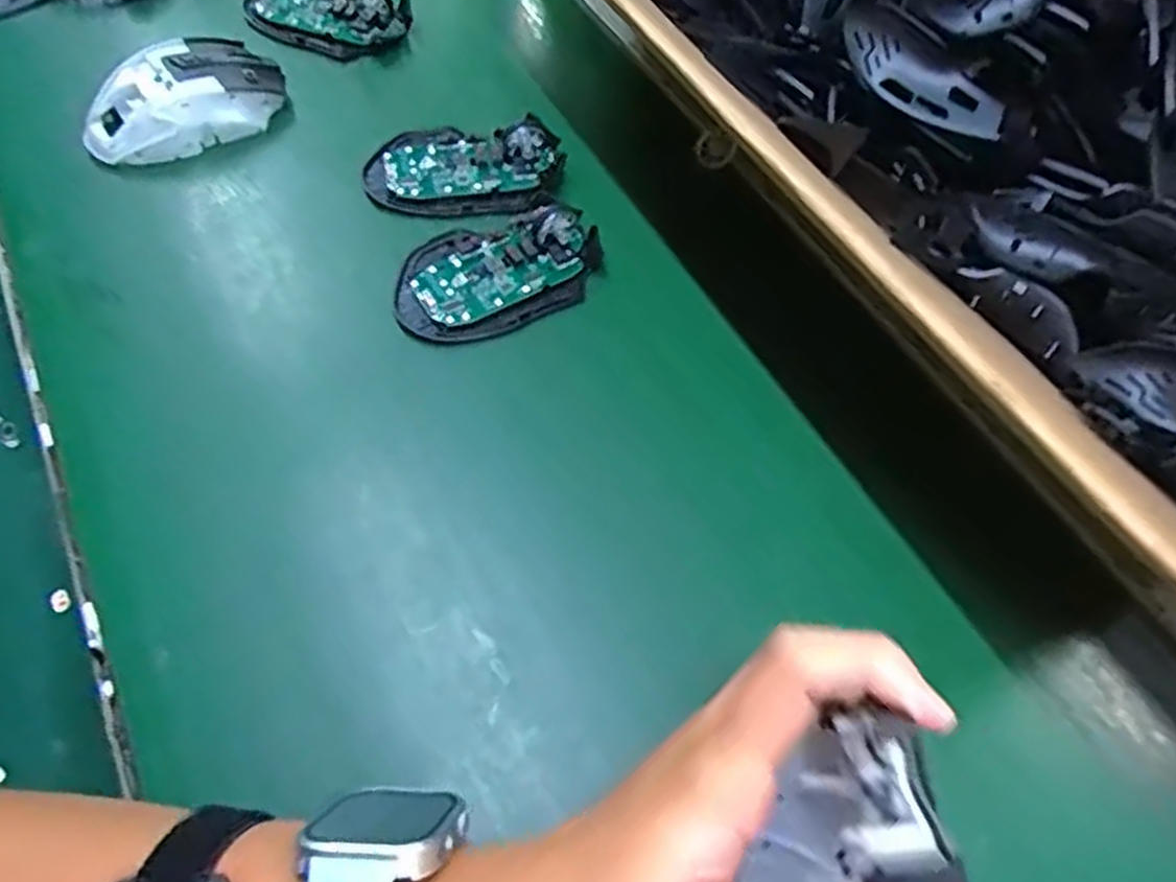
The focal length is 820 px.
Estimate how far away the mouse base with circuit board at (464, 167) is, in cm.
48.7
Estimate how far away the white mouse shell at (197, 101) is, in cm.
48.9
